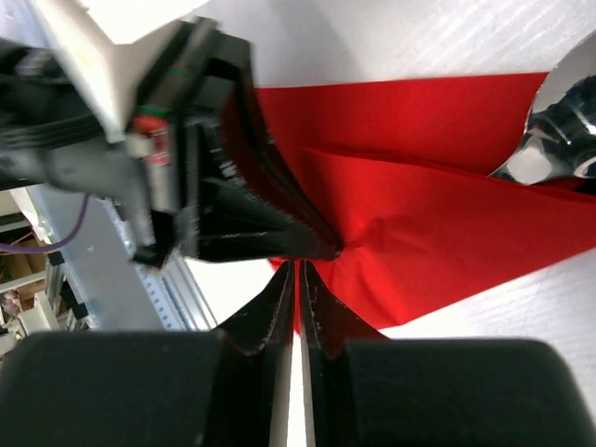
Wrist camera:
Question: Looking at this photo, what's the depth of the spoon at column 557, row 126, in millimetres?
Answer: 125 mm

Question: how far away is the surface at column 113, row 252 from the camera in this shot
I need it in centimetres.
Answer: 51.0 cm

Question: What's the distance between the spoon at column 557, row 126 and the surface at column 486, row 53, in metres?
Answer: 0.039 m

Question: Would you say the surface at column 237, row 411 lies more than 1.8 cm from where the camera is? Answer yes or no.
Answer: yes

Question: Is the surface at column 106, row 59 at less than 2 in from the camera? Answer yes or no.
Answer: no

